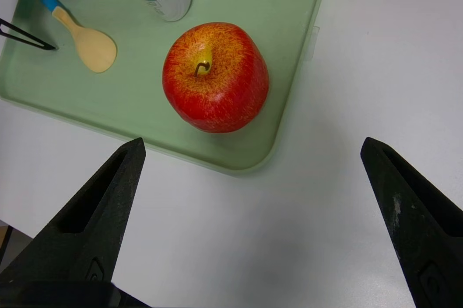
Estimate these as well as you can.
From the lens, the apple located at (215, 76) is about 18.7 centimeters away.
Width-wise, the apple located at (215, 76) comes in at 7.1 centimeters.
